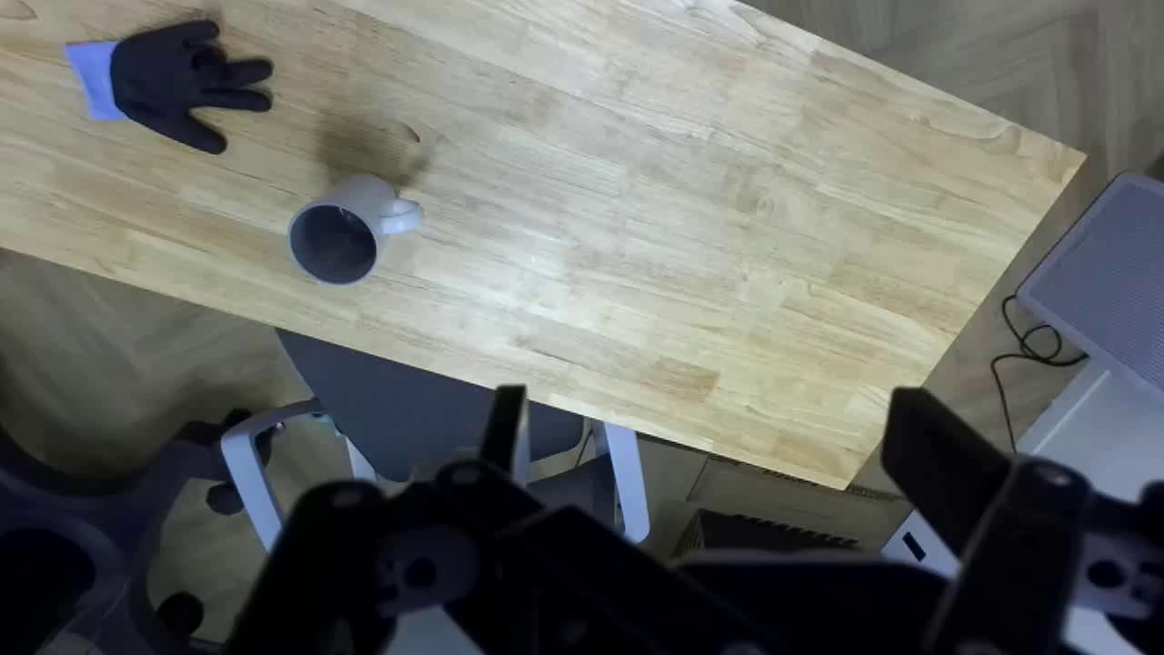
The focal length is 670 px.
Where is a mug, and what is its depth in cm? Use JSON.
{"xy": [333, 248], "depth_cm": 69.0}
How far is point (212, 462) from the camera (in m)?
1.479
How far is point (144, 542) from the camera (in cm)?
152.2
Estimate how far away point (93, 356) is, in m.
1.606
